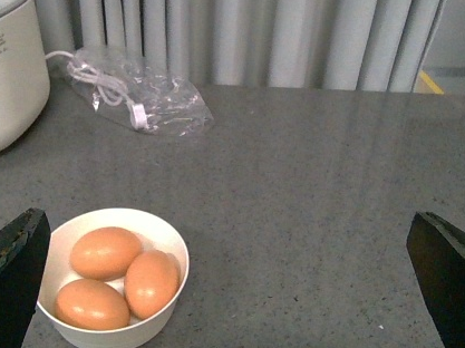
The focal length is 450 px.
Which image half, left or right, should the arm drop a lid in so it shares a side with the bowl at pixel x=155, y=232?
Answer:
Left
Which image half, left or right, should the arm drop a lid in so it is on the other side from the bowl at pixel x=155, y=232?
Answer:
Right
Where would you grab the smooth orange-brown oval egg at pixel x=90, y=305, its left or right side, to pull it in toward the middle of the image?
Answer:
Right
